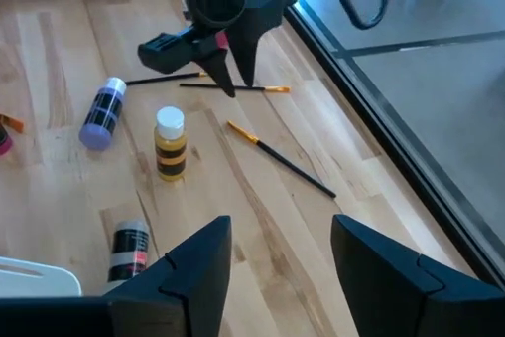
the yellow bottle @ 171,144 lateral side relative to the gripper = left
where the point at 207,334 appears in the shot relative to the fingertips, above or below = below
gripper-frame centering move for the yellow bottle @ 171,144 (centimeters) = left by 10.2, down by 3.2
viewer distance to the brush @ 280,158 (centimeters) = 44.1
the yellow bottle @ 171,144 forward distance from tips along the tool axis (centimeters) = 23.0
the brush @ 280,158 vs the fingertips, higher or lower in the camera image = higher
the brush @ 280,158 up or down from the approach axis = down
